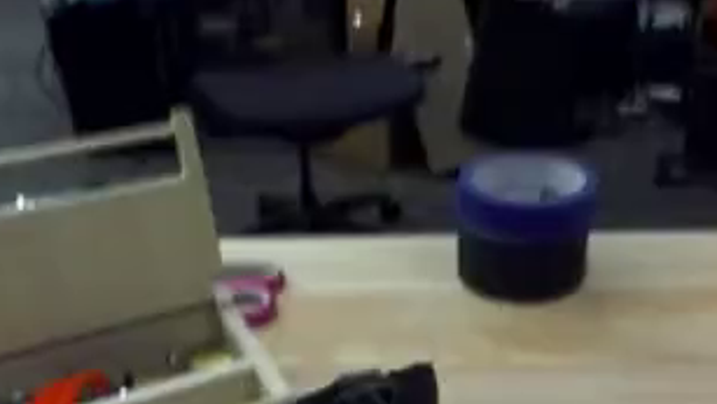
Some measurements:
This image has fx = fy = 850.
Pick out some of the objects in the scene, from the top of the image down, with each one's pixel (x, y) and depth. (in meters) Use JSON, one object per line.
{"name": "blue tape roll", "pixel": [503, 197], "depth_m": 0.563}
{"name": "black tape roll", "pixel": [526, 220], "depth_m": 0.557}
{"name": "pink scissors", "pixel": [255, 288], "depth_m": 0.586}

